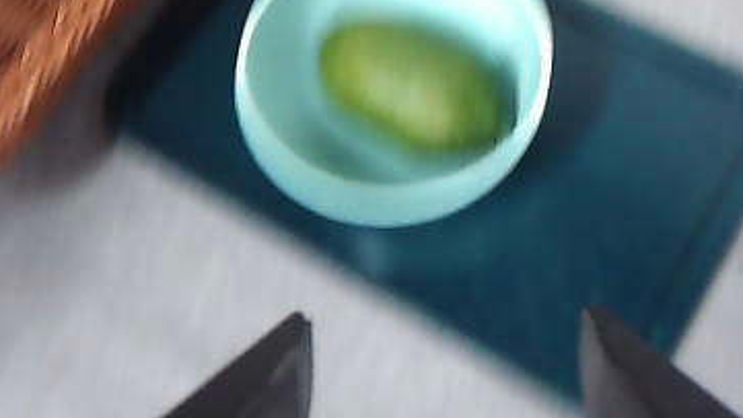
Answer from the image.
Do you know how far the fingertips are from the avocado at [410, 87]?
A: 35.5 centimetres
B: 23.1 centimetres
B: 23.1 centimetres

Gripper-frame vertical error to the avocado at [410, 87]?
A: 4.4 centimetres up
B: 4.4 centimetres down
B: 4.4 centimetres down

